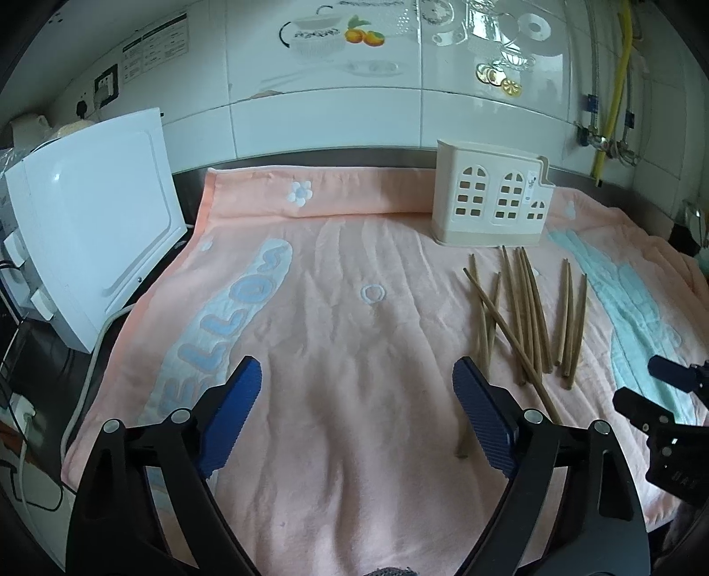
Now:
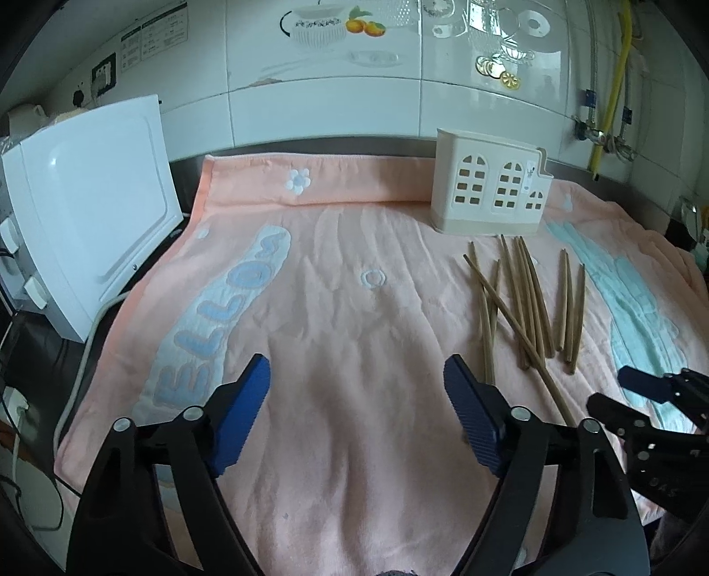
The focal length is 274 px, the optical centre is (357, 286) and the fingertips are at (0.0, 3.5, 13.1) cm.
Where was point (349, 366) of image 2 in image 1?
[347, 382]
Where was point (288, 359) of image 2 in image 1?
[288, 373]
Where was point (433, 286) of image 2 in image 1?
[432, 301]
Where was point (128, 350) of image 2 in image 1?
[132, 361]
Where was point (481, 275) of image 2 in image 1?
[481, 290]
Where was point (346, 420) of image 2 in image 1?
[341, 436]
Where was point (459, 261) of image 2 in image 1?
[459, 274]
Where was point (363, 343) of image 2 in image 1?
[360, 359]
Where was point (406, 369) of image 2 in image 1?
[402, 385]
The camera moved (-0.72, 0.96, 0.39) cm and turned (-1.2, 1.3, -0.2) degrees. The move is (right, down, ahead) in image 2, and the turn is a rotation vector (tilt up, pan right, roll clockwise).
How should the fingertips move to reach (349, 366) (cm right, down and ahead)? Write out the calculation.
Match in image 1: (347, 382)
Lens distortion: too large to triangulate
Depth by eye: about 20.3 cm
Right of the camera: about -0.6 cm
Down from the camera: about 6.1 cm
From the fingertips = (right, down, depth) - fingertips = (-0.6, 6.1, 20.3) - (0.0, 3.5, 13.1) = (-0.6, 2.6, 7.2) cm
Between the fingers? no
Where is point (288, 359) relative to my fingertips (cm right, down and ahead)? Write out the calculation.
Match in image 1: (288, 373)
Lens distortion: small
Without the rotation = (288, 373) rotated by (1.2, -1.3, 0.2) degrees = (282, 367)
Shift in y = 367 - 359 = 8 px, too small to triangulate
Depth by eye: about 20.8 cm
Right of the camera: about -5.5 cm
Down from the camera: about 5.8 cm
From the fingertips = (right, down, depth) - fingertips = (-5.5, 5.8, 20.8) - (0.0, 3.5, 13.1) = (-5.5, 2.3, 7.7) cm
Between the fingers? no
